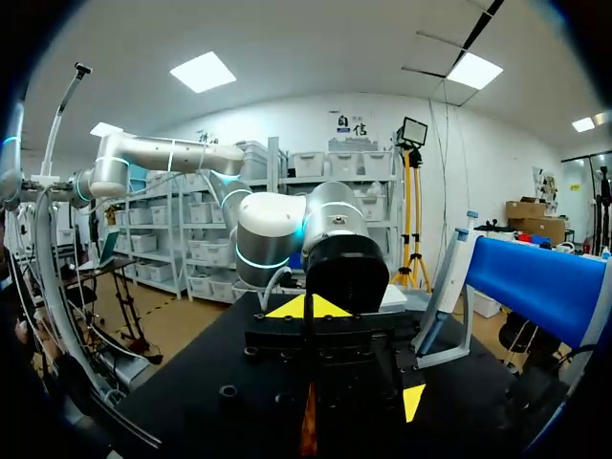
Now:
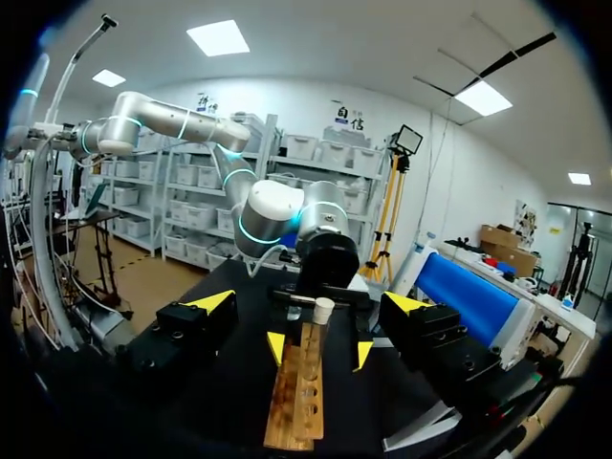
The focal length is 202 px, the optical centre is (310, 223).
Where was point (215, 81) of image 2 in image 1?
[211, 117]
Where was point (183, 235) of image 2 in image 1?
[206, 274]
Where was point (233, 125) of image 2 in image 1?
[225, 148]
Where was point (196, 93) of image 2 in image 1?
[195, 131]
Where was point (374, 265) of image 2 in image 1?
[407, 270]
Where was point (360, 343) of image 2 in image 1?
[405, 391]
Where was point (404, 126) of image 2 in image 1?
[406, 119]
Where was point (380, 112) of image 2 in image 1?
[379, 112]
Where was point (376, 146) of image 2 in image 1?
[384, 147]
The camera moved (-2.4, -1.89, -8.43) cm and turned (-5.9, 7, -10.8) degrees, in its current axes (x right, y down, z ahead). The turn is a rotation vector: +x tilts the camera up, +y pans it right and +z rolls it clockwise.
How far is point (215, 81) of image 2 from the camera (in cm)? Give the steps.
Match in image 1: (211, 117)
Lens distortion: too large to triangulate
Depth: about 219.9 cm
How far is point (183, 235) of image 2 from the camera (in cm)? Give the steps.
Match in image 1: (206, 274)
Lens distortion: too large to triangulate
Depth: about 211.2 cm
